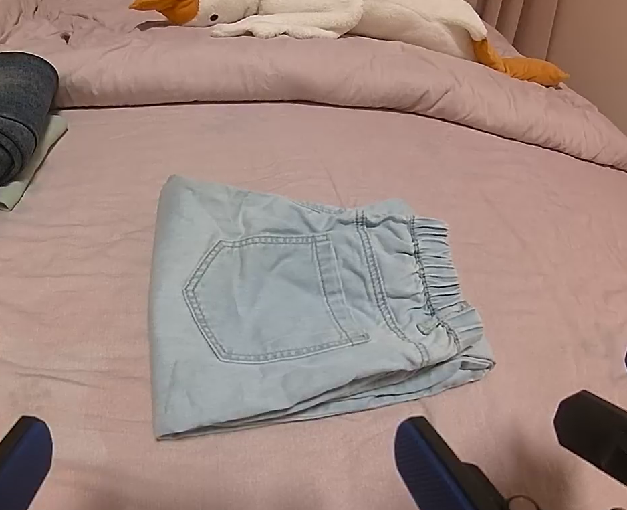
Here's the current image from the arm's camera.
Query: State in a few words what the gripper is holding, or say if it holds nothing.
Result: nothing
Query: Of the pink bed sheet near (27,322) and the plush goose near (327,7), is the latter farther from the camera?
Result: Yep
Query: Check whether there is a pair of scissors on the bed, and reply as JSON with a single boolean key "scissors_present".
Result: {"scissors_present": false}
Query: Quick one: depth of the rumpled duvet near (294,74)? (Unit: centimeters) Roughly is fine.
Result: Roughly 52 cm.
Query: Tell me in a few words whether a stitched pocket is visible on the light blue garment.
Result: Yes, a pocket is visible.
